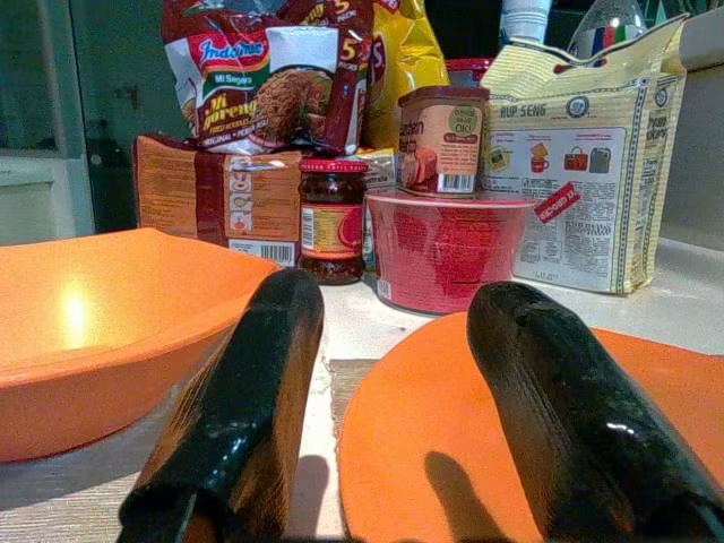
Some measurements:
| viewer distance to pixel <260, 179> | 42.7 cm |
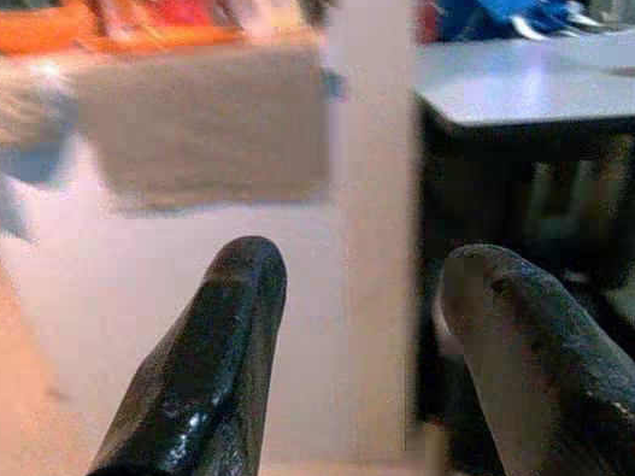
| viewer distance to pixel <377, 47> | 56.8 cm |
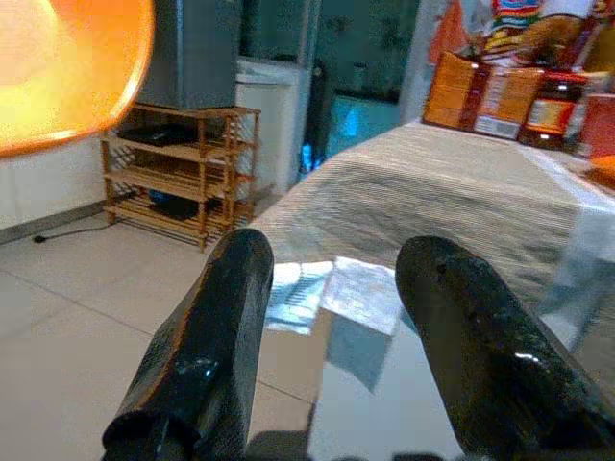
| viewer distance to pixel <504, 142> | 58.8 cm |
